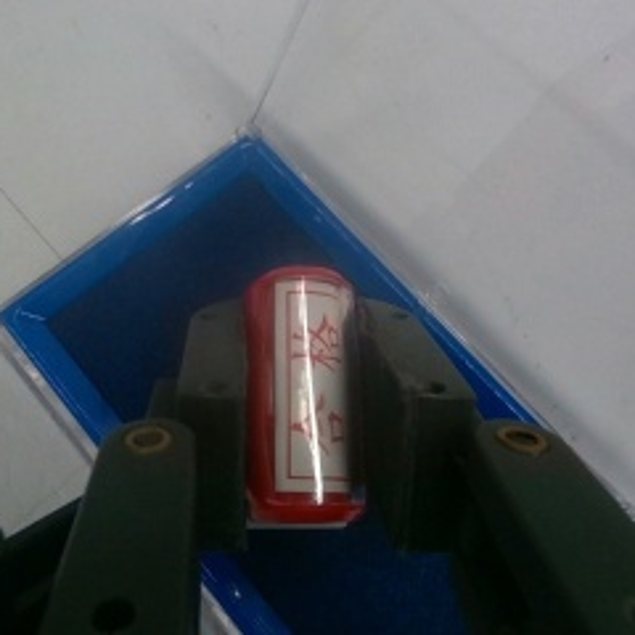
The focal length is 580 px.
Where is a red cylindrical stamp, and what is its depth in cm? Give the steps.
Pixel: (300, 332)
Edge pixels: (299, 268), (306, 521)
Span in pixels = √((306 - 299)² + (521 - 268)²) = 253 px
Real span ≈ 3.9 cm
Distance from the camera = focal length × real span / span in pixels = 580 × 3.9 / 253 = 8.9 cm
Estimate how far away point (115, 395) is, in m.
0.135
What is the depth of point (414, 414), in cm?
7.2
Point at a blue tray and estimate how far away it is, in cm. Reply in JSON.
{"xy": [239, 220], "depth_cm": 15.1}
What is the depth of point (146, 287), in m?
0.143
